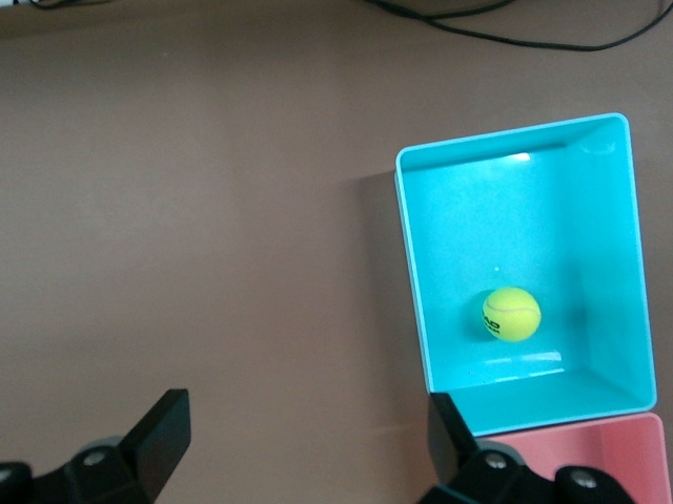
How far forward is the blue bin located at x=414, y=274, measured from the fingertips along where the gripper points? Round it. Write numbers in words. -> Ten inches
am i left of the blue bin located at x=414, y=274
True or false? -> True
